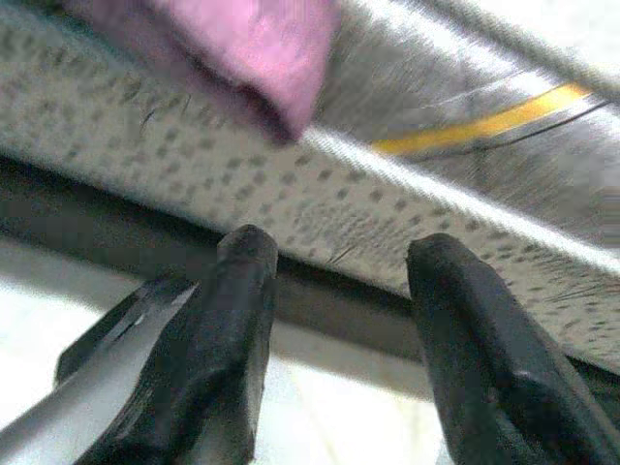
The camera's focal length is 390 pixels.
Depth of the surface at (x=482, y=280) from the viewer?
About 2.8 inches
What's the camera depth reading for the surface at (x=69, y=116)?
About 8.2 inches
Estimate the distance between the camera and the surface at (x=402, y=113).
About 6.9 inches
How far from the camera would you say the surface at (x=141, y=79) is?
About 6.7 inches
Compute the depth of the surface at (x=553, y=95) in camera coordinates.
About 6.6 inches
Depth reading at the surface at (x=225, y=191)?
About 9.6 inches
